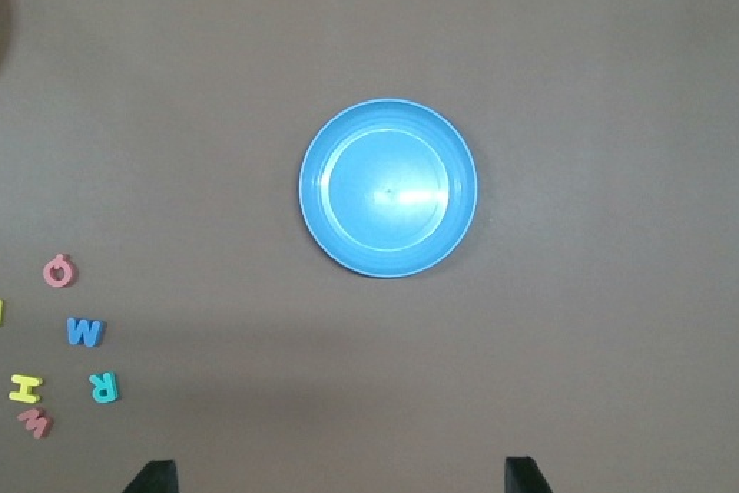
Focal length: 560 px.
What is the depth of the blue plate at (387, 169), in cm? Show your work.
Physical size ≈ 19.8 cm
Edges: (388, 99), (388, 277)
Size in the image = 277 − 99 = 178 px
Depth = focal length × physical size ÷ size in the image = 560 × 19.8 ÷ 178 = 62.3 cm
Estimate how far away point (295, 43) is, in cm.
63.8
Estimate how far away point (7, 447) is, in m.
0.65
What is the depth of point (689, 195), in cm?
63.5
